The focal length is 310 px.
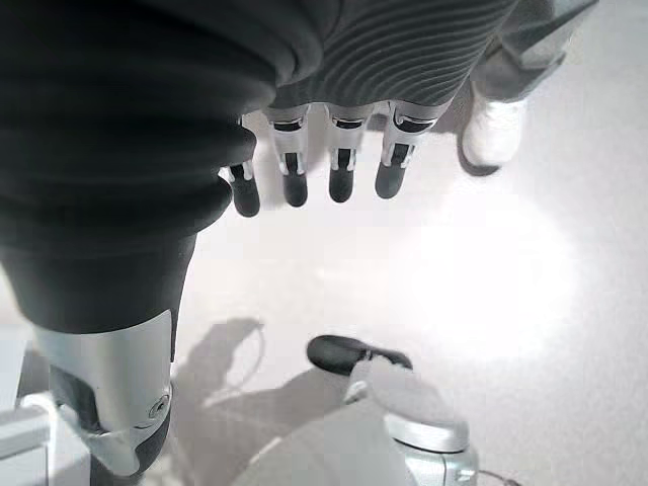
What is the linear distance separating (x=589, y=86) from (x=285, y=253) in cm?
77.9

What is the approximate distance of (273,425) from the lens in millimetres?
586

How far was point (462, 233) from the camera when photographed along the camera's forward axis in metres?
0.64

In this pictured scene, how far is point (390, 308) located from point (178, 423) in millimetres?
462

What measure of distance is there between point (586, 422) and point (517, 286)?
0.25 metres

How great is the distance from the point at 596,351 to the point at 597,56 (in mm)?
671

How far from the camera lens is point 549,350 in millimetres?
555

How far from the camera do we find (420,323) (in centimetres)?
59.5

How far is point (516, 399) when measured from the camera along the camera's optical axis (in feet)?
1.81

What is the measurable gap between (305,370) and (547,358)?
0.44 meters

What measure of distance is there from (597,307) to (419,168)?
41.5 centimetres

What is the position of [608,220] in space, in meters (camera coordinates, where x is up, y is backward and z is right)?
(0.054, -0.600, 0.559)

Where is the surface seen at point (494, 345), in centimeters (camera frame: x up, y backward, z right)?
(-17.9, -57.1, 32.0)

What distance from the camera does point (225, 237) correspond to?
691 mm

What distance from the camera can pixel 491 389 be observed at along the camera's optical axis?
55.8cm

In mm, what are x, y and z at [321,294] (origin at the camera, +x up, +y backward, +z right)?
(-96, -637, 4)

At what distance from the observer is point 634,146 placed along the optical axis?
63.6 centimetres

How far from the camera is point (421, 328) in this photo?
59.3 centimetres
